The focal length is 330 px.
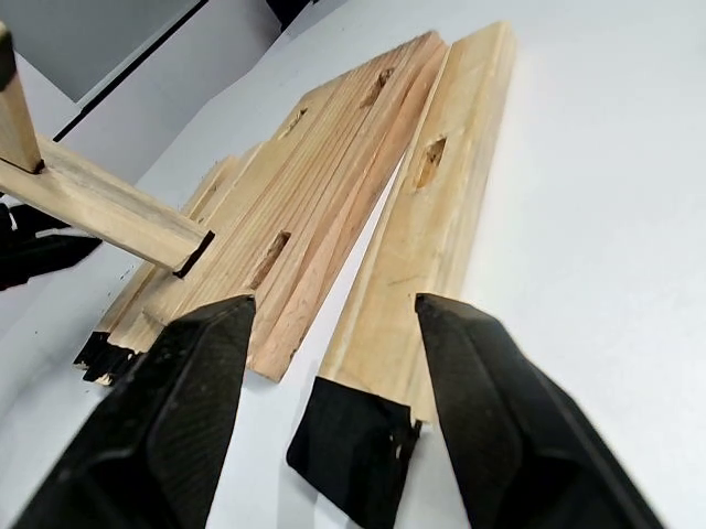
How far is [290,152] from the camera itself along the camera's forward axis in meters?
0.271

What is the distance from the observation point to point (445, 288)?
125 millimetres

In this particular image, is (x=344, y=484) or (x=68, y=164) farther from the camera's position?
(x=68, y=164)

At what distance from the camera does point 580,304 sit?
4.27 inches

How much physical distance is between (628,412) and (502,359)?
56 mm

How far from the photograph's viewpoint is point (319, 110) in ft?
0.929

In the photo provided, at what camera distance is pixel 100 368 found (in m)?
0.247

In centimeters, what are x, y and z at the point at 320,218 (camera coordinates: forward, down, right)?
(18.3, -3.5, -1.5)

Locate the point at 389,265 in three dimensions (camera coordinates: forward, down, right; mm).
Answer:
(139, -7, 17)

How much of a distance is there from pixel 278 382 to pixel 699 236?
0.541ft

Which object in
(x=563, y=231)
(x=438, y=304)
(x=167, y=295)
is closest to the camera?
(x=438, y=304)

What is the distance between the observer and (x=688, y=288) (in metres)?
0.096

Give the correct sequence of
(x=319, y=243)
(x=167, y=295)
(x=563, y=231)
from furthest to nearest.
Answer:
(x=167, y=295)
(x=319, y=243)
(x=563, y=231)

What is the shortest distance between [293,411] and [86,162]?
7.87 inches

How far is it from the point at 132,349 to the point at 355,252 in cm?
17.4

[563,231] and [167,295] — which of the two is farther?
[167,295]

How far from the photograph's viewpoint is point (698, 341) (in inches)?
3.47

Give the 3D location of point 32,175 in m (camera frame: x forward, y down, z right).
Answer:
(0.186, -0.060, -0.178)

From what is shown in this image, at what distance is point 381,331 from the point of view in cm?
12.4

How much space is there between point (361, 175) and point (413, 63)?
3.76 inches

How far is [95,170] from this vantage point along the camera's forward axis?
20.8 cm

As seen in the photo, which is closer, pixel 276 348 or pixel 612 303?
pixel 612 303

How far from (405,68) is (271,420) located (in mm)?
231
